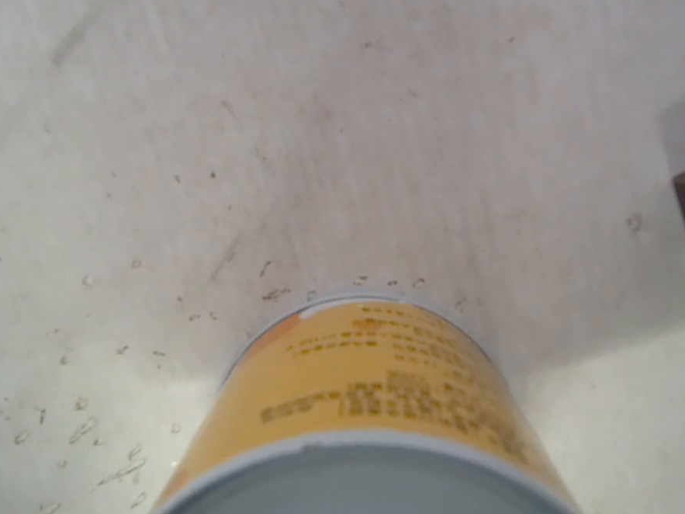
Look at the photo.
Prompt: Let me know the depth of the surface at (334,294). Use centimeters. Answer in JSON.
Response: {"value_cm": 12.0}

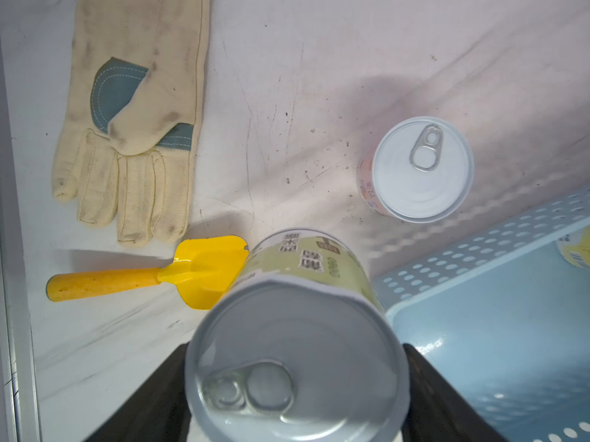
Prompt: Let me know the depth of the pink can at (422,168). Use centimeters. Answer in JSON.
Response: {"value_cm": 18.7}

